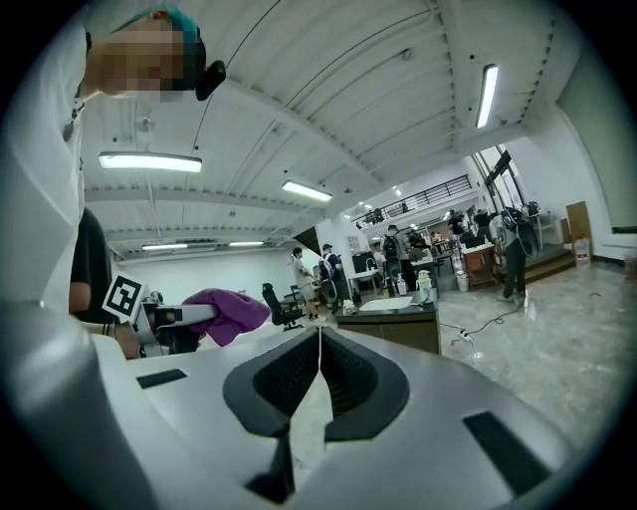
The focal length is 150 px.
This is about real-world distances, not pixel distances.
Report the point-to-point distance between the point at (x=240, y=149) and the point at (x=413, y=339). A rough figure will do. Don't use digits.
nine feet
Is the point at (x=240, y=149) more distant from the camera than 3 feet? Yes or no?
yes
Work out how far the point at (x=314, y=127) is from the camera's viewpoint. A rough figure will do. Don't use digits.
five feet
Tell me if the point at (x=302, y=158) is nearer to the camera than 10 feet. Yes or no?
yes
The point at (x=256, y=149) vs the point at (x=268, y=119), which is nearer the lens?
the point at (x=268, y=119)
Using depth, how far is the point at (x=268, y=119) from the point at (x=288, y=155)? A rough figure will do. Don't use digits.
two feet
